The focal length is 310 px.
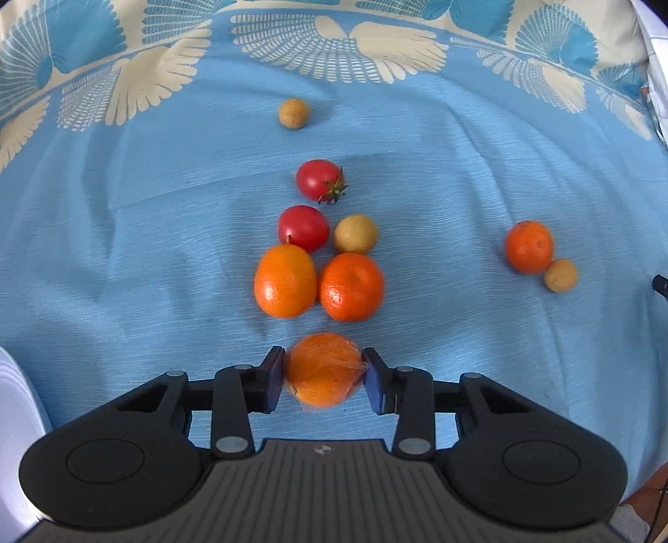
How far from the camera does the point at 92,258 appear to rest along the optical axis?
0.187 meters

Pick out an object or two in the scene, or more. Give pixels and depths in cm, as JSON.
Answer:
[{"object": "small tan fruit", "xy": [356, 234], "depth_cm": 17.6}, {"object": "blue cloth", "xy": [125, 250], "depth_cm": 19.0}, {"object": "plastic-wrapped orange", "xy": [324, 370], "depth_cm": 12.7}]

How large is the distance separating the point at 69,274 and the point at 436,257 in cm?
27.2

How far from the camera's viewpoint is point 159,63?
0.262m

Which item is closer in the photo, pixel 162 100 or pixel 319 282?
pixel 319 282

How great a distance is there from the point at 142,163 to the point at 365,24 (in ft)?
1.017

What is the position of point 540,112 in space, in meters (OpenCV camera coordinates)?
(0.263, -0.206, 0.272)

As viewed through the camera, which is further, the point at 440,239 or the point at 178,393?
the point at 440,239

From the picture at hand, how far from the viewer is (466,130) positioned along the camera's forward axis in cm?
24.3

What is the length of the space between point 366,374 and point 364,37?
37.1 centimetres

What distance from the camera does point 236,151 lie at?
0.223m

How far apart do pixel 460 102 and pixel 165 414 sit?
33.7cm

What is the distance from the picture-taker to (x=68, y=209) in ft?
0.653

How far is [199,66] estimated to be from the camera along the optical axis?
26.1 centimetres

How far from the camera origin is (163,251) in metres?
0.189

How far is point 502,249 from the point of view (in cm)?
19.8

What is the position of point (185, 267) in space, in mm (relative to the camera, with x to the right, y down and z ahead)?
(-90, -8, 185)

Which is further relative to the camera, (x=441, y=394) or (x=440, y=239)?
(x=440, y=239)
